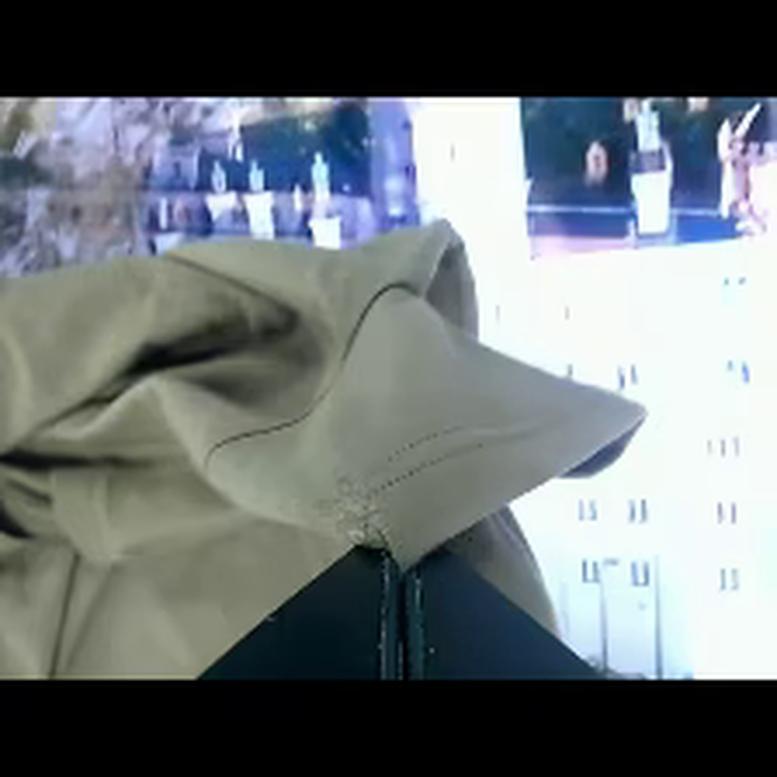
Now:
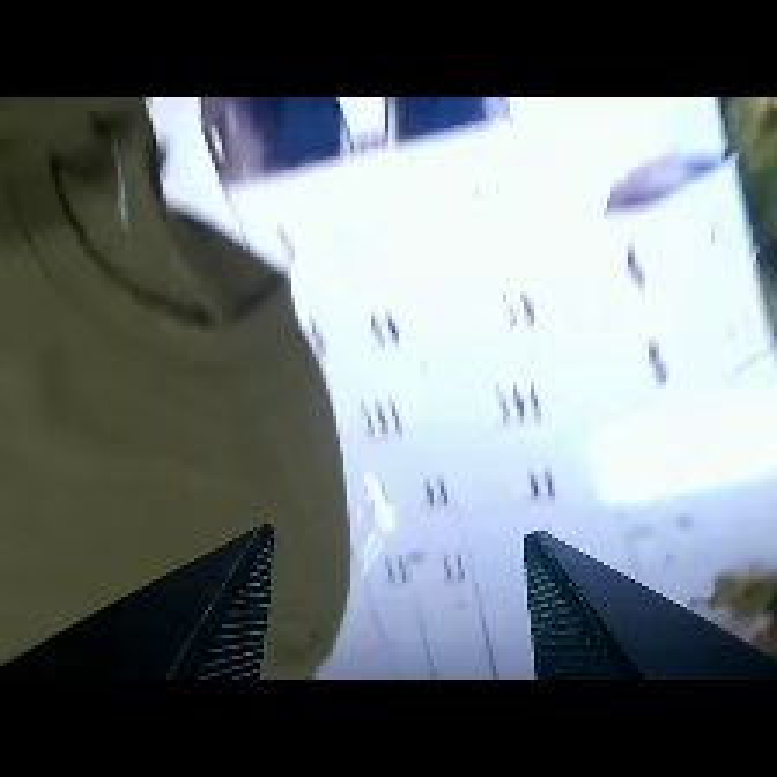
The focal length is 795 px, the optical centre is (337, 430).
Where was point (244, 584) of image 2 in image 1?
on the gripper
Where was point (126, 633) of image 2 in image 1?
on the gripper
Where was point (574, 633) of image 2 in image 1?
on the gripper
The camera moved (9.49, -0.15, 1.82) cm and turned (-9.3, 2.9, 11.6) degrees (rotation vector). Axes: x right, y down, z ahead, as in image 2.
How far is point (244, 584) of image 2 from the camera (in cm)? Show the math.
Same point in image 1: it moves with the camera, so can't triangulate
Estimated depth ≈ 14.2 cm
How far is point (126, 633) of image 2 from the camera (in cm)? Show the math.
Same point in image 1: it moves with the camera, so can't triangulate
Estimated depth ≈ 11.2 cm
